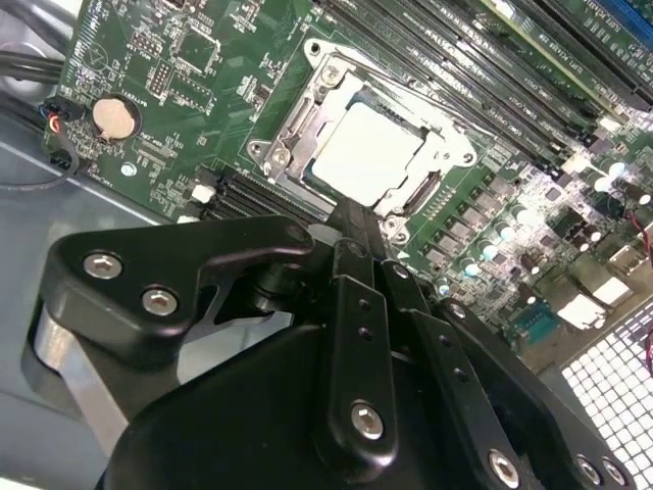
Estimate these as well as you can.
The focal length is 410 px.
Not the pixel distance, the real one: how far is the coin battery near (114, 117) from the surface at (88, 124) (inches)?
0.8 inches.
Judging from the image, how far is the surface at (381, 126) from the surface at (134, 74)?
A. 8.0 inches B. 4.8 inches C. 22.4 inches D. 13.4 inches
B
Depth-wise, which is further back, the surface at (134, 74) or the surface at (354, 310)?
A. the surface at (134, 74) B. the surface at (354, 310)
A
